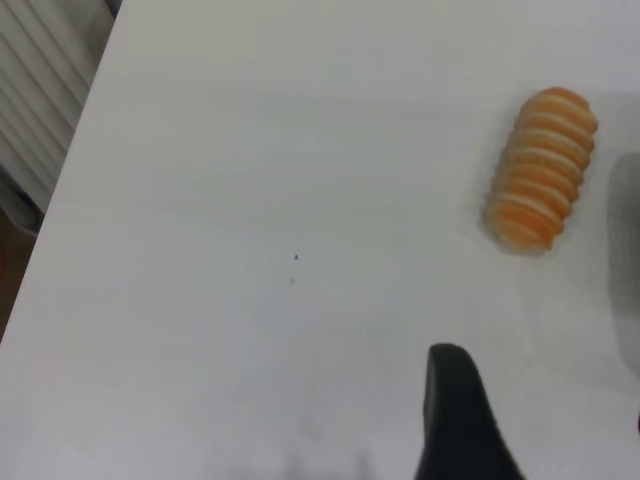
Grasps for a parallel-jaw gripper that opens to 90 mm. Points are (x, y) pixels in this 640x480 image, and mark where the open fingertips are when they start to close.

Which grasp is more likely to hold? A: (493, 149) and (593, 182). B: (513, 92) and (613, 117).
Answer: A

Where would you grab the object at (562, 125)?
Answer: [[489, 157], [592, 190]]

